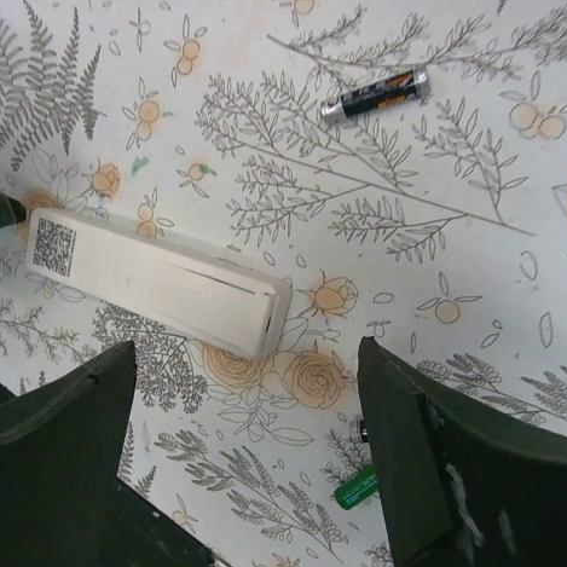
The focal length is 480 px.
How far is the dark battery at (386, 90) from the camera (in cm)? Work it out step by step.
Physical size ≈ 4.2 cm
Edge pixels: (321, 108), (428, 80)
Size in pixels = √((428 - 321)² + (108 - 80)²) = 111 px
Distance = focal length · physical size / size in pixels = 480 · 4.2 / 111 = 18.2 cm
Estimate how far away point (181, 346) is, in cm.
24.7
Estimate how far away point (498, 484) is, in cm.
6.6
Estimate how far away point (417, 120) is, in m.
0.187
